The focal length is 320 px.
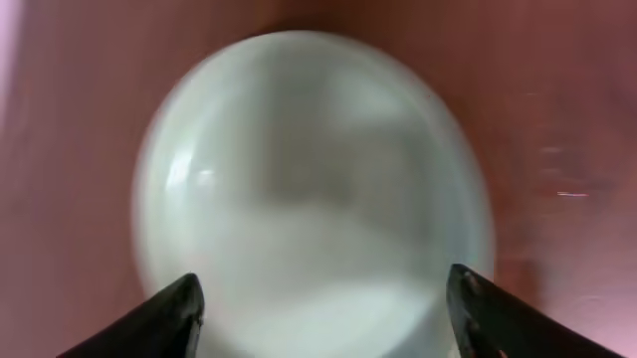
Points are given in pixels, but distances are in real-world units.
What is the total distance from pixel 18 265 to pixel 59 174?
0.130m

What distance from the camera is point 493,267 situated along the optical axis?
13.4 centimetres

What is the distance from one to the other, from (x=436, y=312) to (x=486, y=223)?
1.77 inches

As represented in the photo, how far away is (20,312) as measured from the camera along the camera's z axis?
1.129ft

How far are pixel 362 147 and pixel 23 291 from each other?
1.332ft

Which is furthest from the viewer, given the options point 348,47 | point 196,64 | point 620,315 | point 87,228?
point 87,228

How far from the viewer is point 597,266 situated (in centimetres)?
11.9

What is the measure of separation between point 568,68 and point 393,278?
0.365ft

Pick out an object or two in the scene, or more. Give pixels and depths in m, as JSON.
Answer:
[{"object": "pale plate", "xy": [310, 189], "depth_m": 0.168}]

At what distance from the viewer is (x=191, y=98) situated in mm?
194

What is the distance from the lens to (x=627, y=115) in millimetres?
115

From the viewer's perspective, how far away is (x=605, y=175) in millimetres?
118

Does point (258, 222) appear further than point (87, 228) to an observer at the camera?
No

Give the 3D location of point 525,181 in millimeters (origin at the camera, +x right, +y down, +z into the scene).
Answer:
(85, 2, 129)

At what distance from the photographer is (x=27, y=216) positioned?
1.099 ft

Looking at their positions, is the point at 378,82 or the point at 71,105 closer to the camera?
the point at 378,82

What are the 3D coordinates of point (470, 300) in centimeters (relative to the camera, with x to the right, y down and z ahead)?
(3.9, 3.1, 8.1)

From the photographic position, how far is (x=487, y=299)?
74mm
